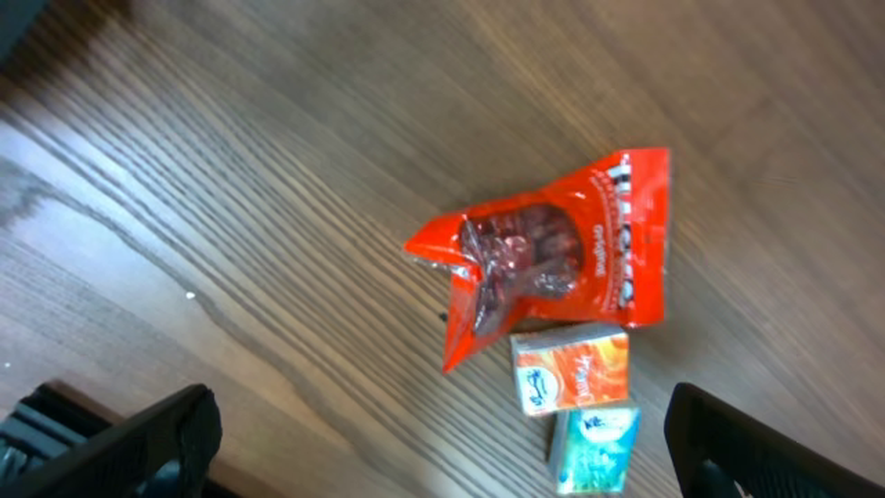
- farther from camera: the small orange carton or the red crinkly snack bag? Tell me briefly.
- The small orange carton sits farther back.
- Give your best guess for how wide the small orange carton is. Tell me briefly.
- Just about 2.9 inches.
